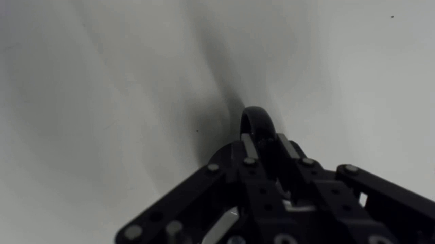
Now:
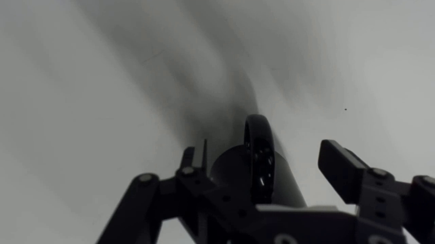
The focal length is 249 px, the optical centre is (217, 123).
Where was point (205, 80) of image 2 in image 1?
[61, 81]
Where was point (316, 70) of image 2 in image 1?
[172, 89]
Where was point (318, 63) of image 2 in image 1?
[174, 83]
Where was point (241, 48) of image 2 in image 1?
[99, 56]
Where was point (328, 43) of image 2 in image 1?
[183, 66]
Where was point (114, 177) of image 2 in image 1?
out of view
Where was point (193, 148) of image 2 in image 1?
on the gripper
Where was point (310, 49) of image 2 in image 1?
[166, 69]
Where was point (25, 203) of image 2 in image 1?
out of view
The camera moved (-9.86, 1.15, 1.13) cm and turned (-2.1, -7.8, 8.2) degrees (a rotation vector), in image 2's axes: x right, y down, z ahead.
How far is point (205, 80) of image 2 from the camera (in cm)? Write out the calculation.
Match in image 1: (61, 81)
Lens distortion: small
Without the rotation = (61, 81) rotated by (2.1, 7.8, -8.2) degrees = (99, 94)
Shift in x = 99 - 205 = -106 px
Pixels from centre = 99 - 217 = -118 px
Depth = (focal length × move right - pixels from centre × move ahead) / shift = (249 × (-9.86) - (-118) × 1.13) / (-106) = (-2455.14 - (-133.34)) / (-106) = -2321.8 / (-106) = 21.9 cm
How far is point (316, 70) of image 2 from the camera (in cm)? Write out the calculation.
Match in image 1: (172, 89)
Lens distortion: small
Without the rotation = (172, 89) rotated by (2.1, 7.8, -8.2) degrees = (201, 85)
Shift in x = 201 - 316 = -115 px
Pixels from centre = 201 - 217 = -16 px
Depth = (focal length × move right - pixels from centre × move ahead) / shift = (249 × (-9.86) - (-16) × 1.13) / (-115) = (-2455.14 - (-18.08)) / (-115) = -2437.06 / (-115) = 21.2 cm
